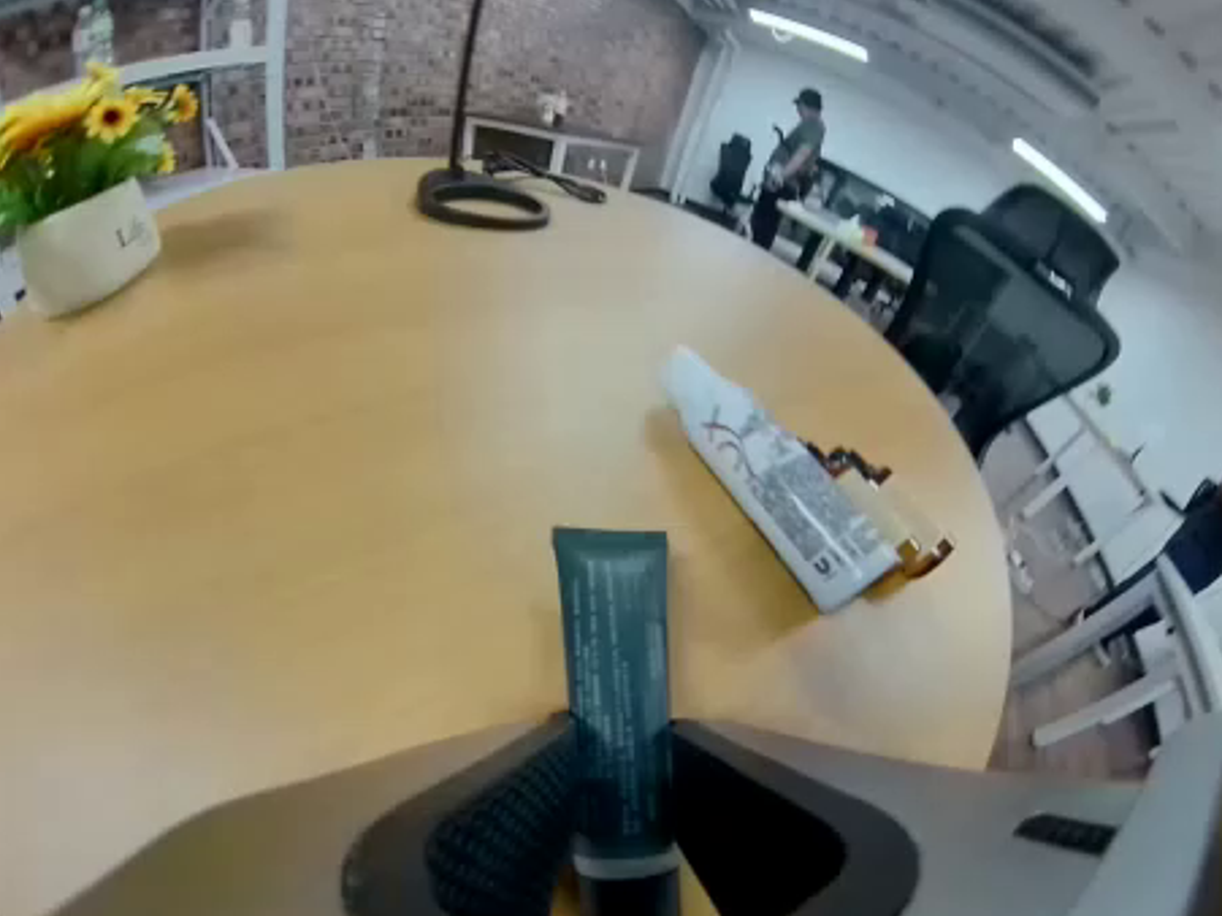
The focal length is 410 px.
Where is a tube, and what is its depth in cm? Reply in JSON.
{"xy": [833, 548], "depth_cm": 15.9}
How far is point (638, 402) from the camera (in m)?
0.234
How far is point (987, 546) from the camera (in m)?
0.253
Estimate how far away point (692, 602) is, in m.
0.160
